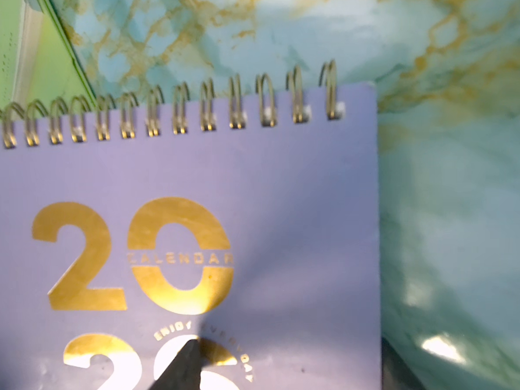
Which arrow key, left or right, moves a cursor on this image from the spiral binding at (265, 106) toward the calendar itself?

left

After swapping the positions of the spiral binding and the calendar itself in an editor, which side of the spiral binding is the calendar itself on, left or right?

right

